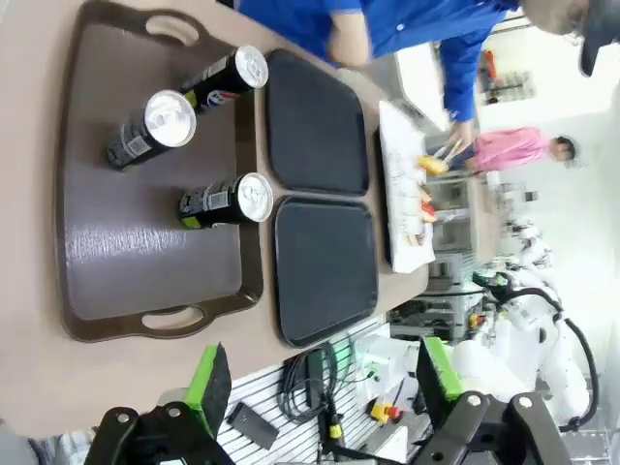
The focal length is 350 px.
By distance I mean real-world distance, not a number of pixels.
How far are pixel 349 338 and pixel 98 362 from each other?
794mm

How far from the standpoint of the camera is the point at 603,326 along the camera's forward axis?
319.3 cm

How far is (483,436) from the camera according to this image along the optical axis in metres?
0.093

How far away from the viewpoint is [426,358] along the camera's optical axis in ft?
0.433

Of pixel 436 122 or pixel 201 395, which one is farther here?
pixel 436 122

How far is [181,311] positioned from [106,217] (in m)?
0.148

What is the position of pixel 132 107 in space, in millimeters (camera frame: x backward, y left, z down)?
(-363, 212, -156)

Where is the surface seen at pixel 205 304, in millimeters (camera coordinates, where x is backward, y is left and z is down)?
(-440, 136, 88)

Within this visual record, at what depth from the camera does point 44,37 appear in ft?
0.855

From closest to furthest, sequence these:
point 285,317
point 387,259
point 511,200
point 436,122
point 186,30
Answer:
point 186,30 < point 285,317 < point 387,259 < point 436,122 < point 511,200

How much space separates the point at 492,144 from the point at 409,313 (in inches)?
65.92

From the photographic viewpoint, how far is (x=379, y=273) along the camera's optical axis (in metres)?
0.857

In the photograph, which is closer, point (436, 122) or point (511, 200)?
point (436, 122)

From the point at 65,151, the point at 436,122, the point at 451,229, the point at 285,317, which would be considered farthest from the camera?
the point at 451,229

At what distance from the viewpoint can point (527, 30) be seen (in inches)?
136.11

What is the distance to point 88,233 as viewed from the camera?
1.059 ft

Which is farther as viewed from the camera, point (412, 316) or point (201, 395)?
point (412, 316)

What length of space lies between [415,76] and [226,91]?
3.992 ft

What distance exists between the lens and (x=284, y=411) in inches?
29.87

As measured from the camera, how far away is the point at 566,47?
10.440 ft

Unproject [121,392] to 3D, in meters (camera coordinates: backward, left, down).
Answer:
(-0.338, 0.218, 0.180)

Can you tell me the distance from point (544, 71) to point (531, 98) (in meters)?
0.450

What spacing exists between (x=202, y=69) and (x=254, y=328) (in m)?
0.391
